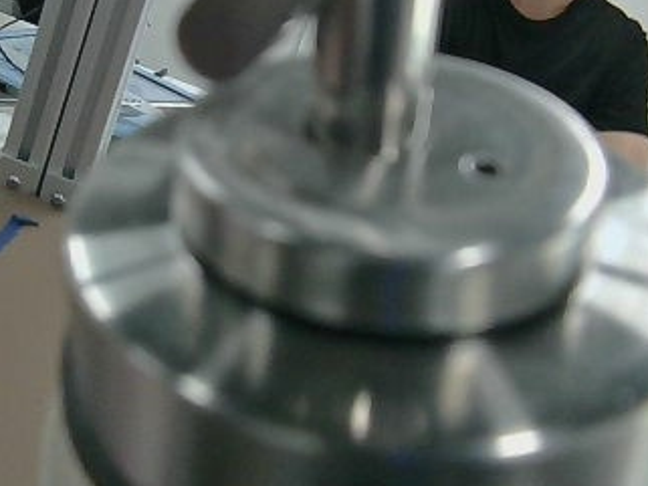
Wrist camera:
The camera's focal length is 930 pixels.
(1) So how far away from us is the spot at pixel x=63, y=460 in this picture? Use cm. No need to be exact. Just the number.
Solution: 17
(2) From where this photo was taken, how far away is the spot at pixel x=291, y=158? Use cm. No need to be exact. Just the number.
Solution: 15
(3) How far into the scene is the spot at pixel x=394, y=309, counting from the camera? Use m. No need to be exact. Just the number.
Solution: 0.14
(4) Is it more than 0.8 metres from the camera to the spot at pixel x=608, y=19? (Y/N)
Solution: Y.
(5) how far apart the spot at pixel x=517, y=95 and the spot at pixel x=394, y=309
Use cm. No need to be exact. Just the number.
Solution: 6
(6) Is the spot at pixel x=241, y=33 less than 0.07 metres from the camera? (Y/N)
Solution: N.
